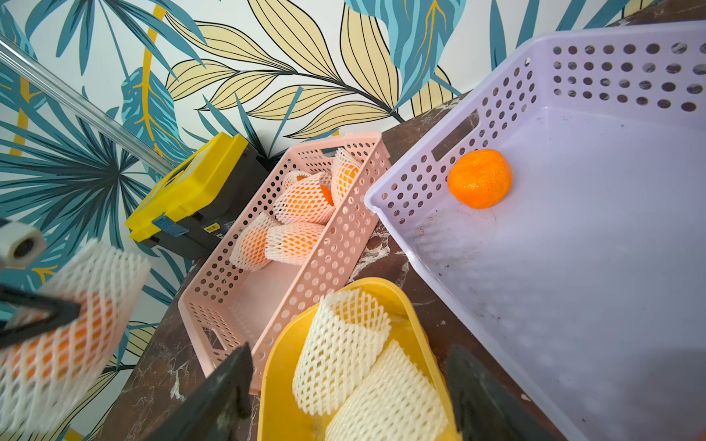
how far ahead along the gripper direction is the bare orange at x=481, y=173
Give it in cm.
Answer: 18.6 centimeters along the approach axis.
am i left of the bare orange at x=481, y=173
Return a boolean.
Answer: true
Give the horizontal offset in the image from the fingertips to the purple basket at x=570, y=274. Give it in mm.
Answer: 183 millimeters right to line up with the purple basket at x=570, y=274.
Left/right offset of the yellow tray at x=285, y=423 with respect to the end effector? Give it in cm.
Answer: Should be 6.0 centimeters left.
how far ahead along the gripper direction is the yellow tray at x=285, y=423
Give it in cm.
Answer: 6.7 centimeters ahead.
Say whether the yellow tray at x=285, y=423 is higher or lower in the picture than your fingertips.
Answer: The yellow tray at x=285, y=423 is lower in the picture.
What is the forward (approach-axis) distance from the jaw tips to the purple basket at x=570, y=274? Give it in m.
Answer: Close to 0.102 meters.
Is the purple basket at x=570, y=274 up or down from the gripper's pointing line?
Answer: In the gripper's frame, the vertical direction toward the purple basket at x=570, y=274 is down.
